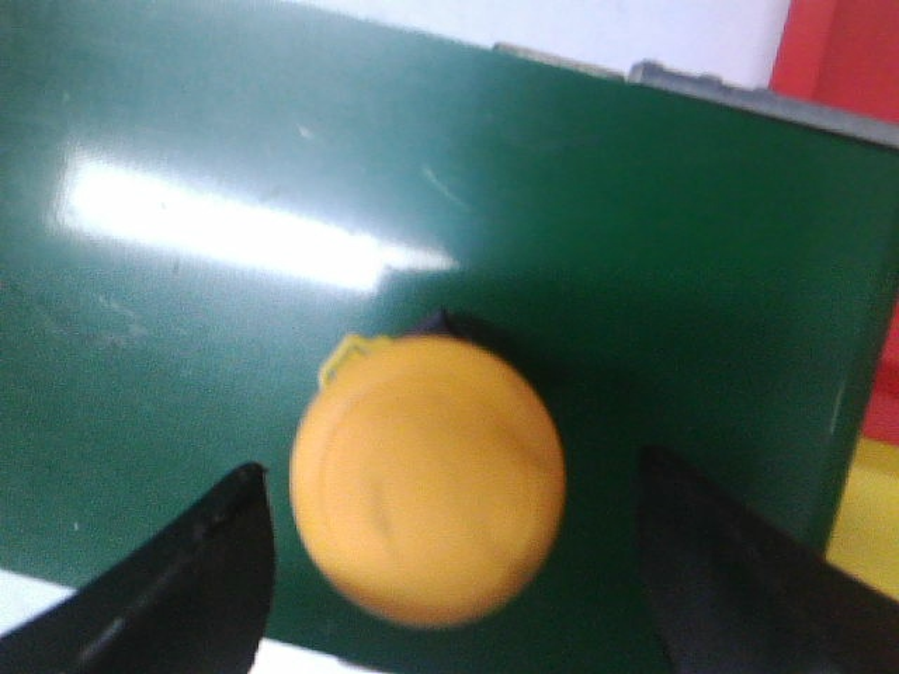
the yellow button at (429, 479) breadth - 4.1 cm
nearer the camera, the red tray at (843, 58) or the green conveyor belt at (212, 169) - the green conveyor belt
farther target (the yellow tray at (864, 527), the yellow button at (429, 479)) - the yellow tray
